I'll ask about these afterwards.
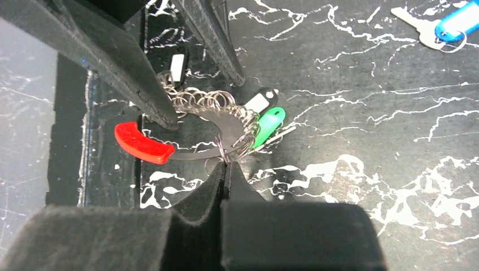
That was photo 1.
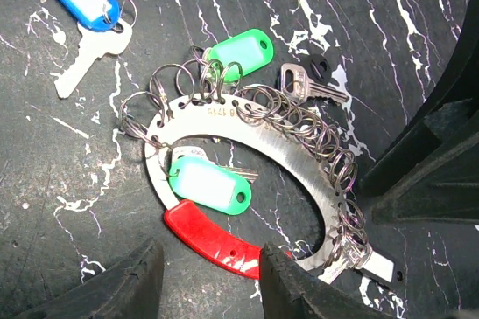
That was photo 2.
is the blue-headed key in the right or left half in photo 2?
Left
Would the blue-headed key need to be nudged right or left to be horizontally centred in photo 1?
Left
